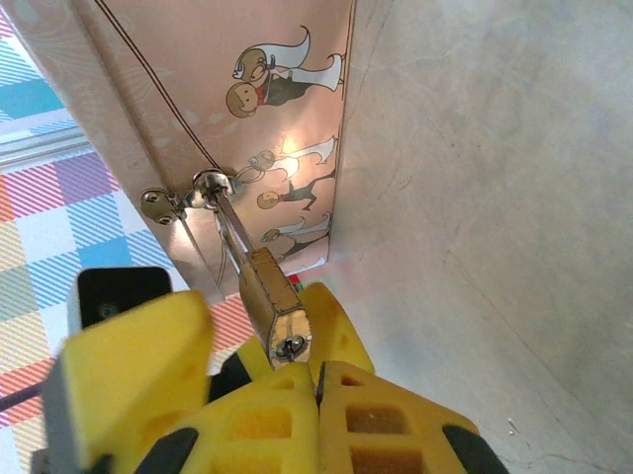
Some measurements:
Question: Which one's further back, pixel [291, 161] or pixel [584, 215]?
Answer: pixel [291, 161]

Question: Where along the depth axis is pixel [561, 47], counting from the camera? Round it.
Answer: ~6cm

Question: From where this photo was taken, how far away is pixel [535, 324]? Round it.
Answer: ~8cm

Question: Distance of pixel [472, 60] from the lens? Round it.
Answer: ~7cm

Question: How far is pixel [111, 362] from me, looking through this camera? Round it.
Answer: ~9cm

Question: From pixel [291, 161], how far is pixel [472, 60]? Round it.
Answer: ~9cm

